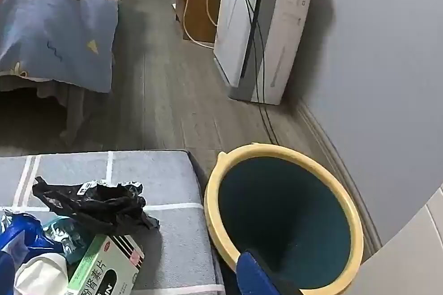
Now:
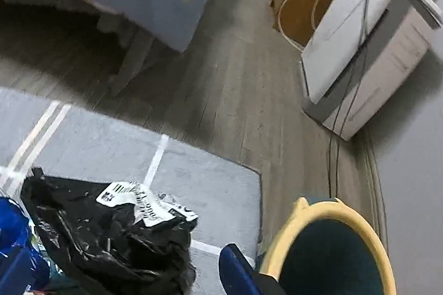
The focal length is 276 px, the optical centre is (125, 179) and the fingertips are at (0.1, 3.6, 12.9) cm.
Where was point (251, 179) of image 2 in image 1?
[182, 156]
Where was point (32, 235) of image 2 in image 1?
[44, 231]
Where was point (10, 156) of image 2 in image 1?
[12, 198]
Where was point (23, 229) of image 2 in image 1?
[38, 230]
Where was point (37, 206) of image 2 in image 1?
[44, 193]
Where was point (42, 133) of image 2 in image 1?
[28, 177]
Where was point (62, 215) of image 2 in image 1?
[60, 191]
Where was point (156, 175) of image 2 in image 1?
[112, 176]
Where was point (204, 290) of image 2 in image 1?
[171, 233]
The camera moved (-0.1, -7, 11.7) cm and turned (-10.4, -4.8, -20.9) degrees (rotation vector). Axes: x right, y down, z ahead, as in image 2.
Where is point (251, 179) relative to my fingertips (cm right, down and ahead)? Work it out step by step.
Match in image 1: (182, 156)
Lens distortion: large, but it mostly cancels out here
With the camera's turn undone = (182, 156) rotated by (10.4, 4.8, 20.9) degrees = (222, 132)
Parallax in y = 132 − 179 = -47 px
Pixels from centre = 132 − 179 = -47 px
Depth = (focal length × move down − pixels from centre × move ahead) ÷ parallax = (276 × (-7) − (-47) × 11.7) ÷ (-47) = (-1932 − (-549.9)) ÷ (-47) = -1382.1 ÷ (-47) = 29.4 cm
Right of the camera ≈ 14.5 cm
Down from the camera ≈ 0.0 cm
Offset = (right, down, depth) − fingertips = (14.5, 0.0, 29.4) − (0.1, 3.6, 12.9) = (14.4, -3.6, 16.5) cm
Between the fingers? no
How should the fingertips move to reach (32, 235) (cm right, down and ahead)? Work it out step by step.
Match in image 1: (44, 231)
Lens distortion: small
With the camera's turn undone = (44, 231) rotated by (10.4, 4.8, 20.9) degrees = (65, 154)
Parallax in y = 154 − 235 = -81 px
Pixels from centre = 154 − 179 = -25 px
Depth = (focal length × move down − pixels from centre × move ahead) ÷ parallax = (276 × (-7) − (-25) × 11.7) ÷ (-81) = (-1932 − (-292.5)) ÷ (-81) = -1639.5 ÷ (-81) = 20.2 cm
Right of the camera ≈ -7.2 cm
Down from the camera ≈ 4.4 cm
Offset = (right, down, depth) − fingertips = (-7.2, 4.4, 20.2) − (0.1, 3.6, 12.9) = (-7.3, 0.8, 7.3) cm
Between the fingers? no
